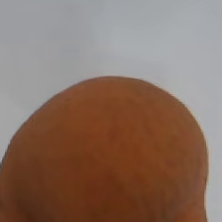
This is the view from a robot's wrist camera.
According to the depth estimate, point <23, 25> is 28.4 centimeters from the camera.
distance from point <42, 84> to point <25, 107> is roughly 1.6 centimeters
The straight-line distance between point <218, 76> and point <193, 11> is 3.6 centimeters.
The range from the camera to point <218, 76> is 26.8 centimeters.
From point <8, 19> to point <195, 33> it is 10.3 centimeters.
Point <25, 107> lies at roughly 28.4 centimeters from the camera.
